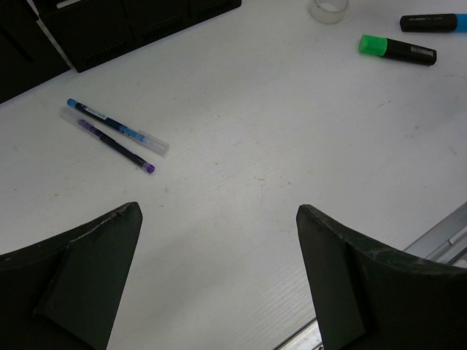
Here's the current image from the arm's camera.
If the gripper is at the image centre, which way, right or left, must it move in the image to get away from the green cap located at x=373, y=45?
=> left
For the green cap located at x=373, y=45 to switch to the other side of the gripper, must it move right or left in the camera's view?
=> left
